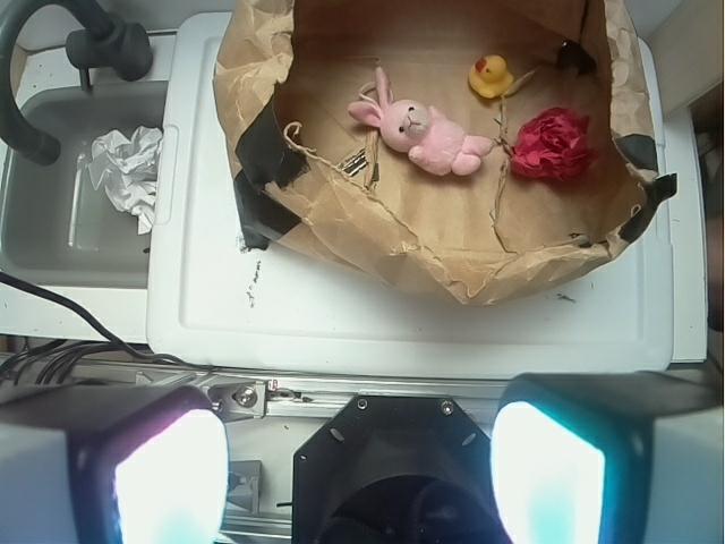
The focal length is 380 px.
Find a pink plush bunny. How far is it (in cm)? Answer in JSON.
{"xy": [414, 129], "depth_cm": 25.8}
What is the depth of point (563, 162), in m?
0.255
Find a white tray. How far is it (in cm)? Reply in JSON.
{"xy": [275, 308], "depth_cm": 28.6}
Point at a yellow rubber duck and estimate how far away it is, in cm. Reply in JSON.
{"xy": [489, 78], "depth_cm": 27.6}
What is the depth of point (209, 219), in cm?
29.3
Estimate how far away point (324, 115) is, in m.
0.295
